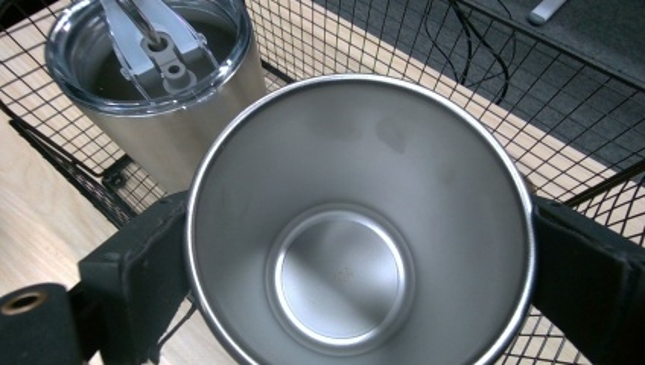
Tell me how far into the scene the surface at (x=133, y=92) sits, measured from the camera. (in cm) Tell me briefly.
I'd estimate 15.3 cm.
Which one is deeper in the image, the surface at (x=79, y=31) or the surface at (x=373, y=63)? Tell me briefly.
I think the surface at (x=373, y=63).
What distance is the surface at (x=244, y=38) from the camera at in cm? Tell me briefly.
The depth is 14.5 cm.
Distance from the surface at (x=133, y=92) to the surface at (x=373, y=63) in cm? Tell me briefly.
That's roughly 28.1 cm.
